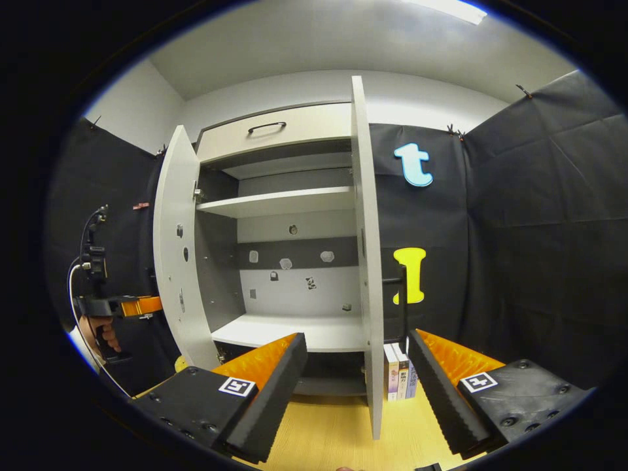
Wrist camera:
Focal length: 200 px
What's the z-distance of the pale shoe cabinet located at (274, 139) from the camera? (Unit: centimeters) No need to be exact. 41 cm
Range to the spot at pixel (390, 156)? (Unit: centimeters) No need to be exact. 66 cm
distance from camera to the spot at pixel (439, 290)? (Unit: centimeters) No need to be exact. 63 cm
Determine whether the spot at pixel (384, 114) is positioned at a distance of less than 30 cm from the camera. (yes/no) no
